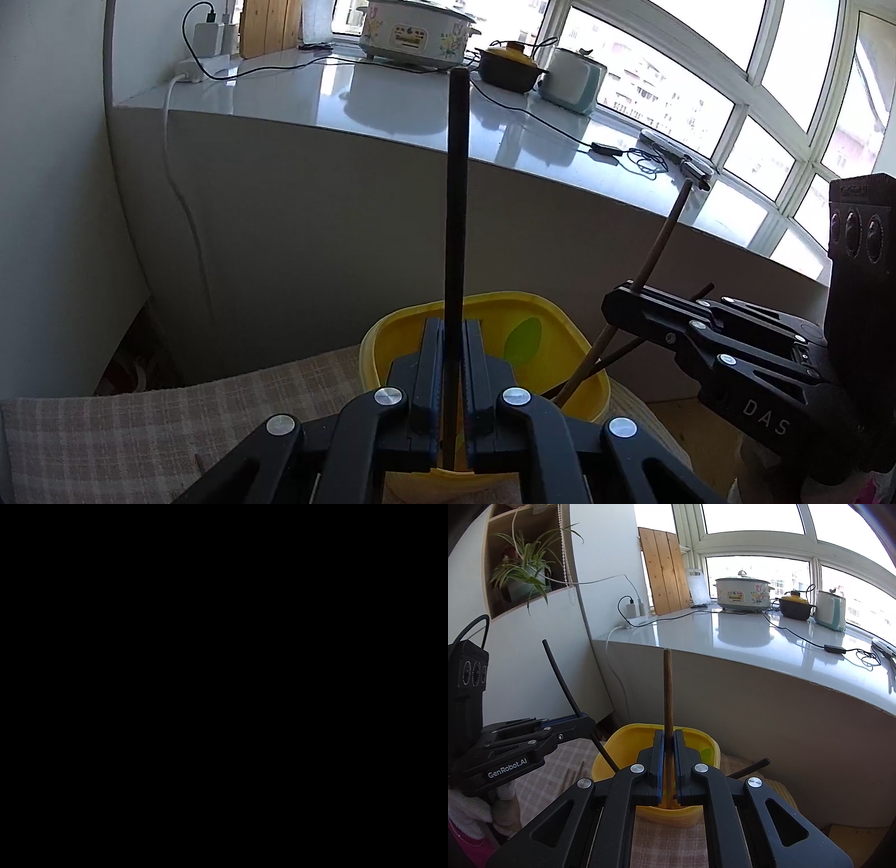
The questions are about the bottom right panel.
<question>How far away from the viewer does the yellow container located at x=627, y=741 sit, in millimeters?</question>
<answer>236 mm</answer>
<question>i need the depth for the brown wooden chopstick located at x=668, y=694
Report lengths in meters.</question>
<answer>0.114 m</answer>
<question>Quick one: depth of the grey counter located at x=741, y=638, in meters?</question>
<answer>0.347 m</answer>
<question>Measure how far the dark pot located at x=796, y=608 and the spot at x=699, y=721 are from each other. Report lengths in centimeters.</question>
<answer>62.3 cm</answer>
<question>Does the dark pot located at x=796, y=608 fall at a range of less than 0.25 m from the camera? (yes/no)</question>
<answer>no</answer>
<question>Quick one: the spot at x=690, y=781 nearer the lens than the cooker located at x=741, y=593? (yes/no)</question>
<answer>yes</answer>
